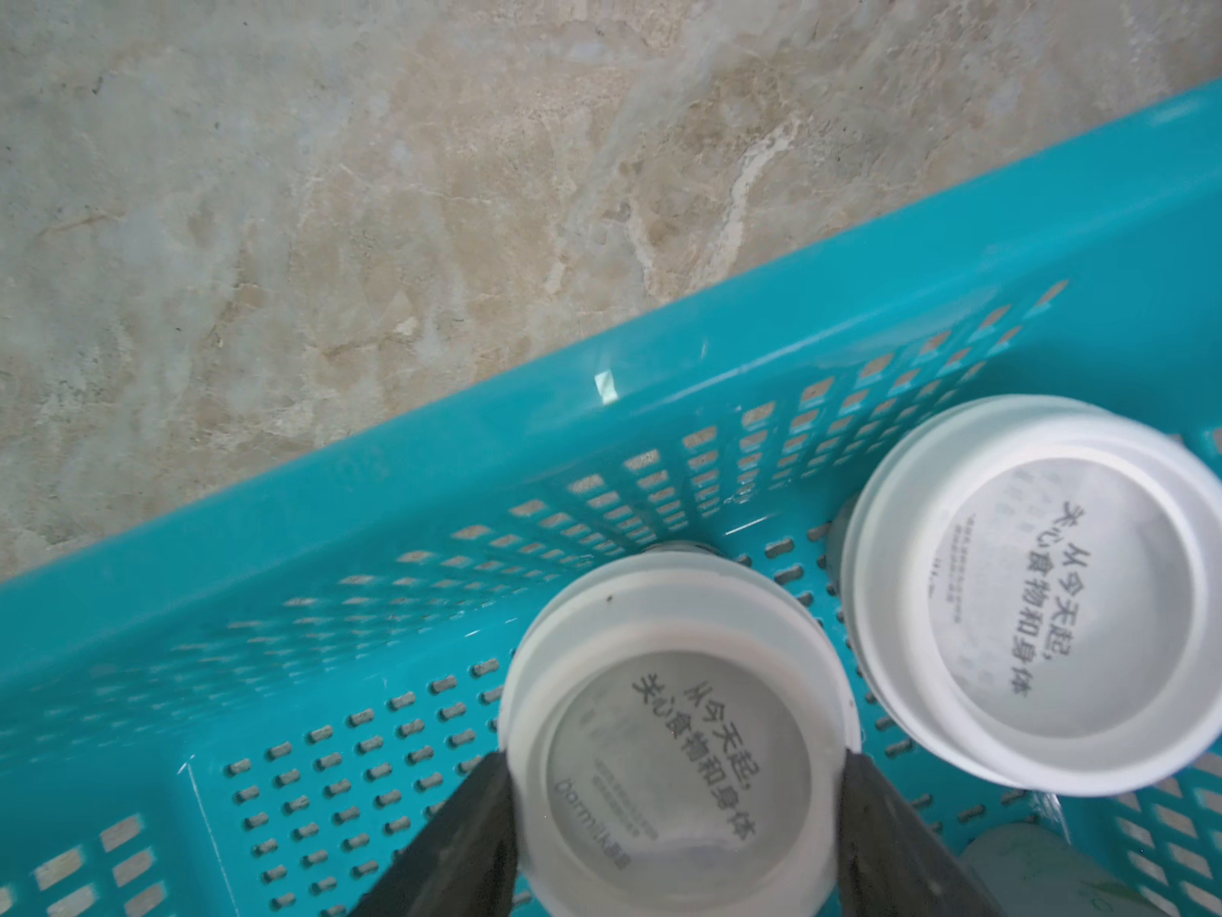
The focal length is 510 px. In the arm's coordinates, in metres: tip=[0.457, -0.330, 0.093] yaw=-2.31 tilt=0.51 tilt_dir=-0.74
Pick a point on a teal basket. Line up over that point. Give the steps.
Teal basket: pixel (1162, 246)
Going straight down, the gripper lands at: (683, 769)
Error right in the image ≈ 0.070 m
Error up in the image ≈ 0.082 m
Image right, in the arm's axes = (cos(yaw), sin(yaw)) = (cos(-2.31), sin(-2.31)) = (-0.674, -0.739)
Image up, in the arm's axes = (-sin(yaw), cos(yaw)) = (0.739, -0.674)
Move = error right * image right + error up * image up = 0.070 * (-0.674, -0.739) + 0.082 * (0.739, -0.674) = (0.013, -0.107) m
Target = tip + move = (0.457, -0.330) + (0.013, -0.107) = (0.470, -0.437) m
Distance to move = sqrt(0.013^2 + (-0.107)^2) = 0.108 m
Lined up to begin with (within 0.02 m)? 0.108 >= 0.02, so no
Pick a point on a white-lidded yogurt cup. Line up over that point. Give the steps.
White-lidded yogurt cup: pixel (1050, 568)
Going straight down, the gripper lands at: (683, 769)
Error right in the image ≈ 0.064 m
Error up in the image ≈ 0.035 m
Image right, in the arm's axes = (cos(yaw), sin(yaw)) = (cos(-2.31), sin(-2.31)) = (-0.674, -0.739)
Image up, in the arm's axes = (-sin(yaw), cos(yaw)) = (0.739, -0.674)
Move = error right * image right + error up * image up = 0.064 * (-0.674, -0.739) + 0.035 * (0.739, -0.674) = (-0.017, -0.071) m
Target = tip + move = (0.457, -0.330) + (-0.017, -0.071) = (0.440, -0.401) m
Distance to move = sqrt((-0.017)^2 + (-0.071)^2) = 0.073 m
Lined up to begin with (within 0.02 m)? 0.073 >= 0.02, so no
